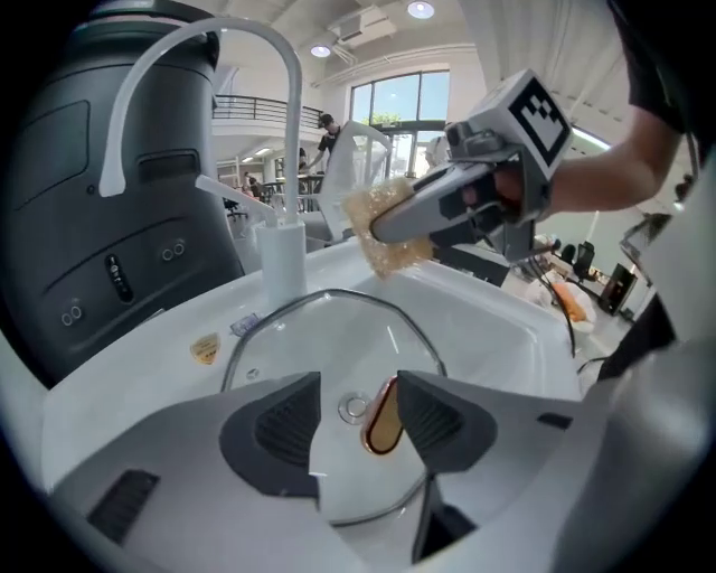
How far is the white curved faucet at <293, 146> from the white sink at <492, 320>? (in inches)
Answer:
That's roughly 14.8 inches.
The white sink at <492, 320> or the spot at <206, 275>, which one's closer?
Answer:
the white sink at <492, 320>
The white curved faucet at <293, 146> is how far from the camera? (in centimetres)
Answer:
Maybe 13.5 centimetres.
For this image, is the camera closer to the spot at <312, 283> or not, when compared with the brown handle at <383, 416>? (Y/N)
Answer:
N
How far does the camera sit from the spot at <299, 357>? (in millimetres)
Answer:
I'd say 220 millimetres.
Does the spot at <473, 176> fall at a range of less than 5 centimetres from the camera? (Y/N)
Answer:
N
